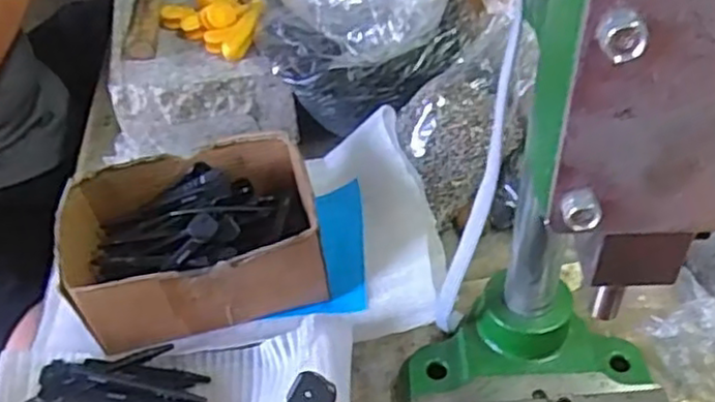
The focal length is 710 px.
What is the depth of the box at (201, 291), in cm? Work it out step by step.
Opposite edges: (57, 274), (314, 210)
True size ≈ 18.9 cm
Size in the image = √((314 − 57)² + (274 − 210)²) = 265 px
Distance from the camera = focal length × true size / size in the image = 710 × 18.9 / 265 = 50.6 cm
